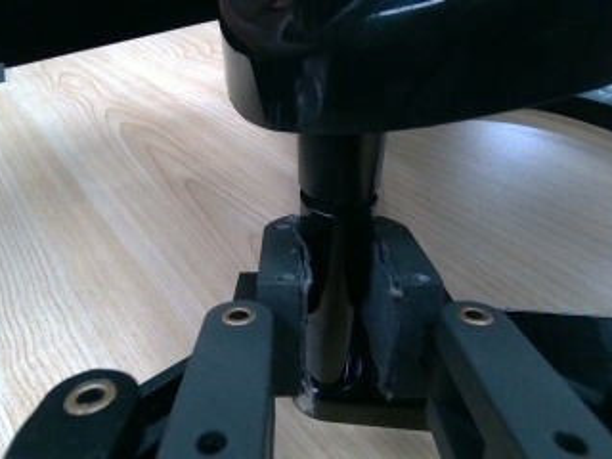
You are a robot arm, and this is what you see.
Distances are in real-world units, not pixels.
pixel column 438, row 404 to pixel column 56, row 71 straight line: 38.8 cm
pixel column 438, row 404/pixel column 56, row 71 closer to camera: pixel column 438, row 404
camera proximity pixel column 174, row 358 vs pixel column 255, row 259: pixel column 174, row 358
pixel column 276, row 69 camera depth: 6.5 cm
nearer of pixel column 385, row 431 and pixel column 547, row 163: pixel column 385, row 431
